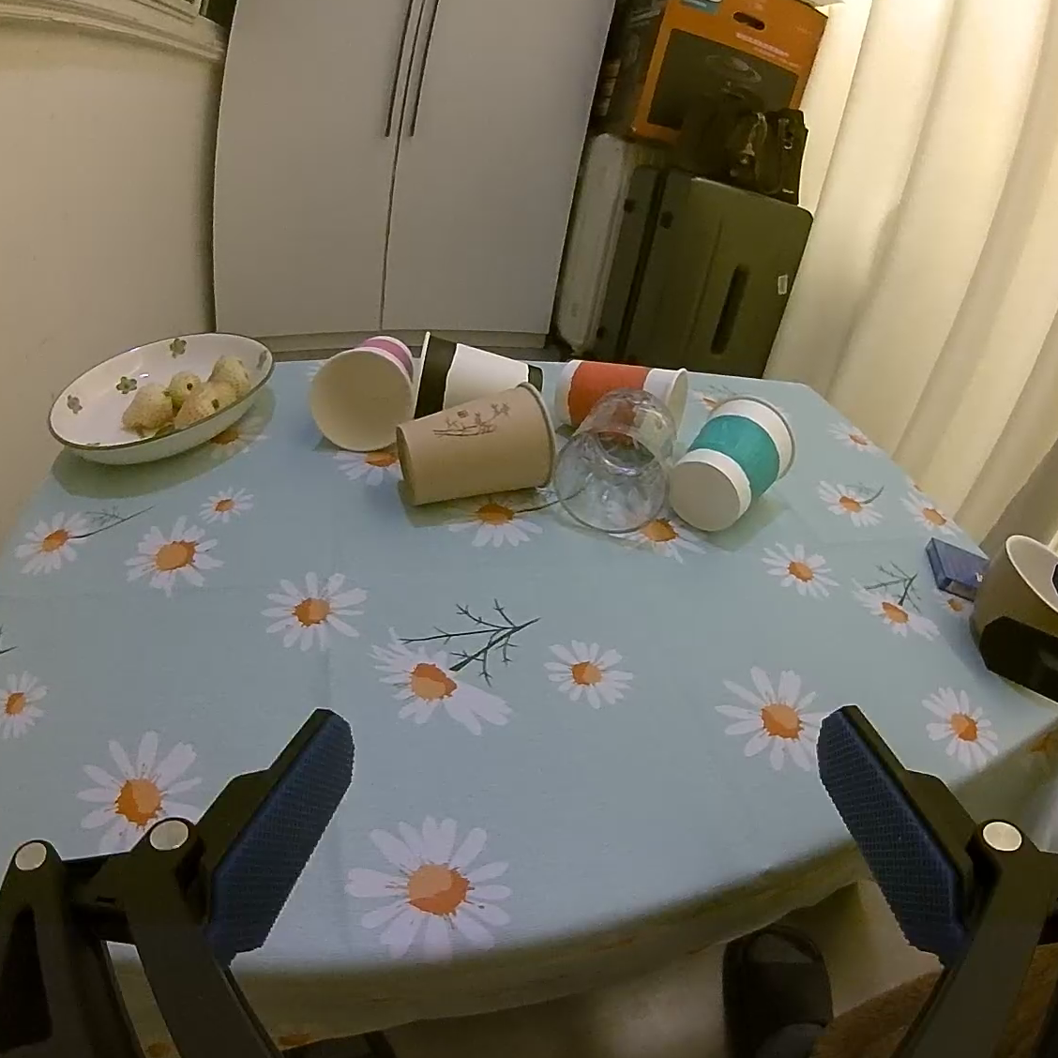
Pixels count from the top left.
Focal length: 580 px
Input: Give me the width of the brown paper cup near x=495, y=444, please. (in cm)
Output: 5.5 cm
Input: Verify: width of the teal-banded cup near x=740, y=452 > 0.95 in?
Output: Yes
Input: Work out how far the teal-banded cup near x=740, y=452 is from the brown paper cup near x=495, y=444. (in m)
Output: 0.158 m
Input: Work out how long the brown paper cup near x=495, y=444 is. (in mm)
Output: 92 mm
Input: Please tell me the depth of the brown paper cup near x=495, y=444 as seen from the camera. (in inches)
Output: 13.1 in
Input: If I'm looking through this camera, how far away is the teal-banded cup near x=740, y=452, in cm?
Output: 36.8 cm
